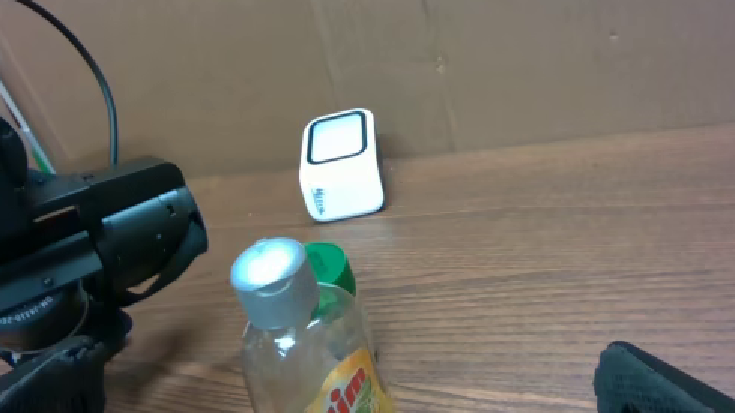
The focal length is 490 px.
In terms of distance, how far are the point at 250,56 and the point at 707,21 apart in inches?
21.32

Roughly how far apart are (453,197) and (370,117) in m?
0.138

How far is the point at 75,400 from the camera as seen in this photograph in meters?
0.087

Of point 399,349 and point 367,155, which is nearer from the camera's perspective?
point 399,349

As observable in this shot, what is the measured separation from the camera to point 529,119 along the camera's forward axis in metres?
0.588

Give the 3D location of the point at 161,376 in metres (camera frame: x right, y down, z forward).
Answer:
(-0.167, 0.137, 0.397)

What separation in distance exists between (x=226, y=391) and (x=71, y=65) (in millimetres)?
699

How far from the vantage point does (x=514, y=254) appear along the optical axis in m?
0.419

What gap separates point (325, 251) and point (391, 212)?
8.23 inches

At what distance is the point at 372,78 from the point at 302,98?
0.365 ft

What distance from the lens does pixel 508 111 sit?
59.2 cm

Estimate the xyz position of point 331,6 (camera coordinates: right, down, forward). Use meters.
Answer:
(-0.045, -0.250, 0.597)

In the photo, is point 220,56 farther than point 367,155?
Yes

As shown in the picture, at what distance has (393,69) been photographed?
61.3cm

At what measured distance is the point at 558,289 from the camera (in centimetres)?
36.9

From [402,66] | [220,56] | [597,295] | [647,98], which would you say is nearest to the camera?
[597,295]

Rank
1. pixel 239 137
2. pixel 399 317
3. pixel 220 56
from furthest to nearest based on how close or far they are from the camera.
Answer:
pixel 239 137 > pixel 220 56 > pixel 399 317

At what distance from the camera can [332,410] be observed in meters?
0.202

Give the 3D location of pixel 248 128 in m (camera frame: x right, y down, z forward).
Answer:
(-0.182, -0.120, 0.743)

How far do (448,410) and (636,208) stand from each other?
0.260 meters

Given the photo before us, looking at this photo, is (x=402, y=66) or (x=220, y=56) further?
(x=220, y=56)

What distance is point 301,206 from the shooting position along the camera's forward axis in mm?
611

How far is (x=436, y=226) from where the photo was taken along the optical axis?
490mm
